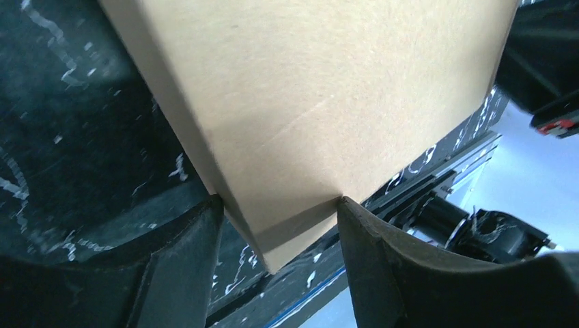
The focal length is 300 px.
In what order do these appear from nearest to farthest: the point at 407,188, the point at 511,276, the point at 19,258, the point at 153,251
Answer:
the point at 511,276 → the point at 153,251 → the point at 19,258 → the point at 407,188

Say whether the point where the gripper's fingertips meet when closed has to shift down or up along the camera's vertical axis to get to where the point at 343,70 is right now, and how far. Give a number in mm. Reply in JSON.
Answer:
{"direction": "up", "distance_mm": 53}

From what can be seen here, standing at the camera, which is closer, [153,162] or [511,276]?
[511,276]

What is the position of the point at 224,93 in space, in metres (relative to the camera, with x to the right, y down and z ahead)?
(-0.018, -0.022, 0.088)

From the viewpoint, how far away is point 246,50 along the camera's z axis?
85 millimetres

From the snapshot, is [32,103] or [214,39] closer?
[214,39]

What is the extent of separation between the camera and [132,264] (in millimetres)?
64

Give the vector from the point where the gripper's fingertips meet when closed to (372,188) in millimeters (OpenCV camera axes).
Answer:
(52, -6, 15)

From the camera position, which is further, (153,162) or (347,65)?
(153,162)

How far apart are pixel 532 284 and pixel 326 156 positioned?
0.09m

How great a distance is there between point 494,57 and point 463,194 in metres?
0.54

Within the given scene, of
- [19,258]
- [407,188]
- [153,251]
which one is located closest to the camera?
[153,251]

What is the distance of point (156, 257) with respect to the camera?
0.07m

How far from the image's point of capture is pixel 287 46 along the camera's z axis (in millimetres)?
92

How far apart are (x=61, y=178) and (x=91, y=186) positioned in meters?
0.01

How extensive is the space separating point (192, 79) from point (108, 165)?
77 millimetres

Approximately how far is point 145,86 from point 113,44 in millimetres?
19

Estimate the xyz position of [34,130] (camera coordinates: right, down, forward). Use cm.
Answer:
(-9.2, -1.4, 10.7)

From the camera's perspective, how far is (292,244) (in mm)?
143

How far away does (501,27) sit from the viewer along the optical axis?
169 mm

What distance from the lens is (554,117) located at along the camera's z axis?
176 mm

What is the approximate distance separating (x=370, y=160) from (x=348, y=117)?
35mm

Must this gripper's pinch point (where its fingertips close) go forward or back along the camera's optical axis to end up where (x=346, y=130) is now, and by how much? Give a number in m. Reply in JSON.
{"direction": "back", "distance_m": 0.023}

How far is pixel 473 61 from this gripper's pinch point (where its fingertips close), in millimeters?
139

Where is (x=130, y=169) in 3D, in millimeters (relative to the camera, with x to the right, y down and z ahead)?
(-72, 1, 138)

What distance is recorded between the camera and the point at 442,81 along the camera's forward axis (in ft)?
0.52

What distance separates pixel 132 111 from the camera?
0.13 meters
